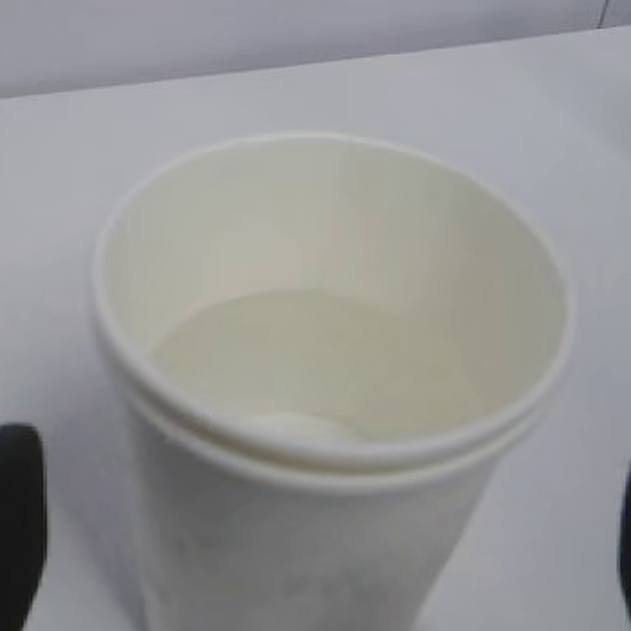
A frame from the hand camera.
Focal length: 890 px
Could you estimate how far the cup is from the camera?
roughly 0.176 m
